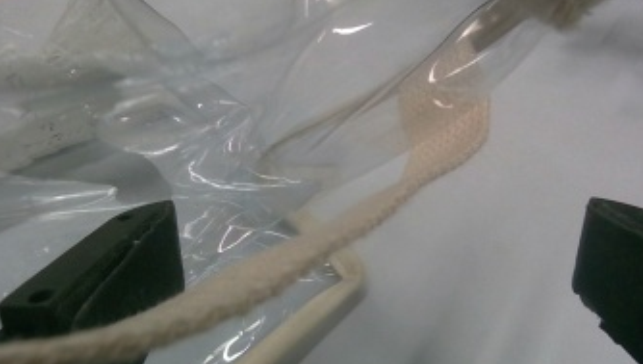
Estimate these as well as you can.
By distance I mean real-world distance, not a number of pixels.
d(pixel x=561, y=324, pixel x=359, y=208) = 0.102m
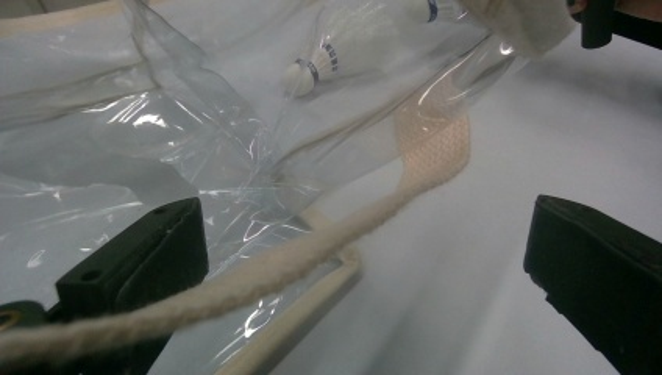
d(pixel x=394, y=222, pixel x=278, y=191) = 0.073m
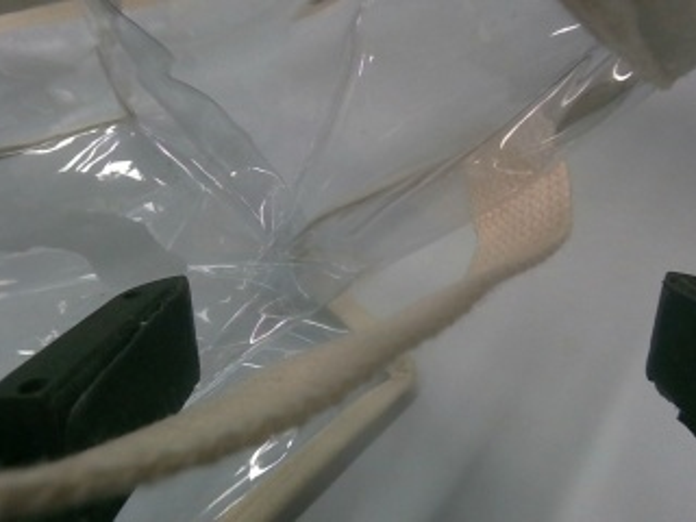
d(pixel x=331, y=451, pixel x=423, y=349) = 0.059m
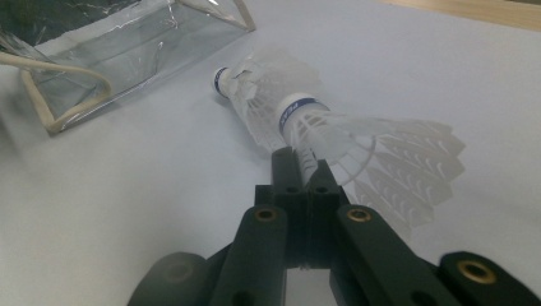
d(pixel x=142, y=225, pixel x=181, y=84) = 0.156m
